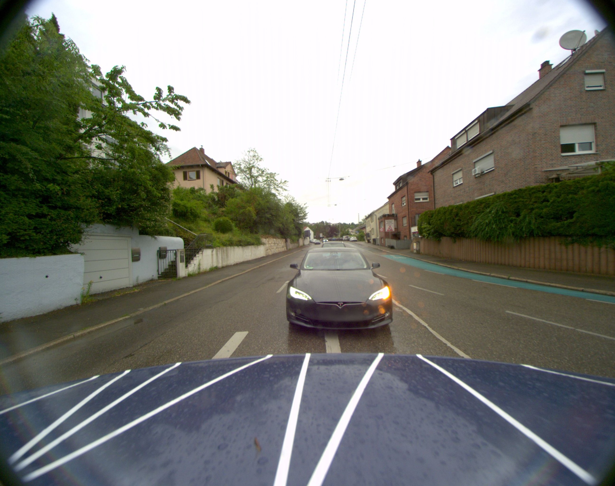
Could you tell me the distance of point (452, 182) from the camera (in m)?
19.3

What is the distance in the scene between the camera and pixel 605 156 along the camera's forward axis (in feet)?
38.1

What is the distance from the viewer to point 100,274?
799cm

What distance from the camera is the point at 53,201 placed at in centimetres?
558

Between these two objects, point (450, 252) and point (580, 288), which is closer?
point (580, 288)

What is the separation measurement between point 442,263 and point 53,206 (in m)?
18.2

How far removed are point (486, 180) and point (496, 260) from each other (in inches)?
262

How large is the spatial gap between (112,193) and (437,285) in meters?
12.6

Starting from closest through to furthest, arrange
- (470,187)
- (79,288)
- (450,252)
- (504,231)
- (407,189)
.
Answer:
(79,288), (504,231), (450,252), (470,187), (407,189)

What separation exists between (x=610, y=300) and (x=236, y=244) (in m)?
18.4

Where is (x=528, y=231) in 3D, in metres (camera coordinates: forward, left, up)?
(10.36, -10.53, 0.65)

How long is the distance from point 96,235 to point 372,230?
45.0 meters

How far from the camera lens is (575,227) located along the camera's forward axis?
8.97m

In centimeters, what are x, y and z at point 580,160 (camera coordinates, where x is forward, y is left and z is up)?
(1167, -1471, 456)

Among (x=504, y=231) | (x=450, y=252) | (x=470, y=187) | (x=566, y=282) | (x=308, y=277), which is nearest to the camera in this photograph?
(x=308, y=277)

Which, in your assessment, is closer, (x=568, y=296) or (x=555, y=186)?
(x=568, y=296)

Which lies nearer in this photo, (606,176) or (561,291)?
(561,291)

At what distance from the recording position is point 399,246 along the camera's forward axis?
2827 cm

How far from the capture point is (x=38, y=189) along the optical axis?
5212 mm

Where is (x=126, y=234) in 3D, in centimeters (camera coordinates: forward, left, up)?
(926, 781, 48)

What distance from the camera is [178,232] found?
45.3ft

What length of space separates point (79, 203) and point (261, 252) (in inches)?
680

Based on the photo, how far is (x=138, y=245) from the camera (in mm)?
9811
